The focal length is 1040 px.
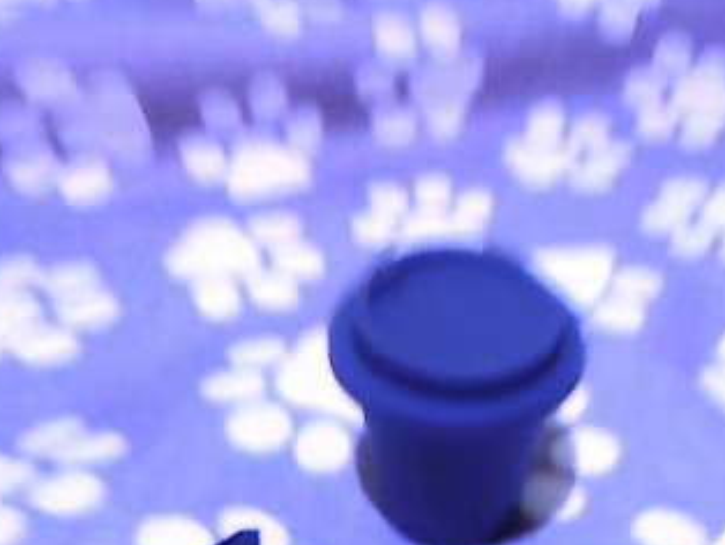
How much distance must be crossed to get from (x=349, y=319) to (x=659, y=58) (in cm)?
15.9

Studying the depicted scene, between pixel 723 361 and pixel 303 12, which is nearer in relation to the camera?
pixel 723 361

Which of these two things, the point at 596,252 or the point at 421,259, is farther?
the point at 596,252

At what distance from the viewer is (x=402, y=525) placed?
15.9 centimetres

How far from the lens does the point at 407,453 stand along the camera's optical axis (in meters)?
0.142

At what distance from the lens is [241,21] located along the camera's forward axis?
0.779 ft

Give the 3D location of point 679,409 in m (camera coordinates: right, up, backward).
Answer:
(0.057, -0.025, -0.182)

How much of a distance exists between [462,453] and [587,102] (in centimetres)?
15.1

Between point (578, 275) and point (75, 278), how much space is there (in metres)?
0.103

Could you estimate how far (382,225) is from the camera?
23.1 centimetres

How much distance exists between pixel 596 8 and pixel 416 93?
0.052 meters

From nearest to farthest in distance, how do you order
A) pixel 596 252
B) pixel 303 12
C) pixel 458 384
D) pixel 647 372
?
pixel 458 384, pixel 647 372, pixel 596 252, pixel 303 12

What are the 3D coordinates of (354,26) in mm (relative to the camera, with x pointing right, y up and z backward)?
(-2, 56, -242)

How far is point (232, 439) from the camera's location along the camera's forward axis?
0.175 m

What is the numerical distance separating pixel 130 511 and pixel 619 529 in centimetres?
7.6

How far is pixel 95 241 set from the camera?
226 mm

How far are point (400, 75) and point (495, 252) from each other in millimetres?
103

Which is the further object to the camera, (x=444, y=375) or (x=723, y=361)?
(x=723, y=361)

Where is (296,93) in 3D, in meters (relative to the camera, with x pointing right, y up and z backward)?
(-0.015, 0.041, -0.243)

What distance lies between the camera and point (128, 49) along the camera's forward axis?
0.758 ft

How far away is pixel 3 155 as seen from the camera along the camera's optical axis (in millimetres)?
235

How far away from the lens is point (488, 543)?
0.528ft

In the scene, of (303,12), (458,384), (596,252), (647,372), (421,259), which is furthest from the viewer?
(303,12)
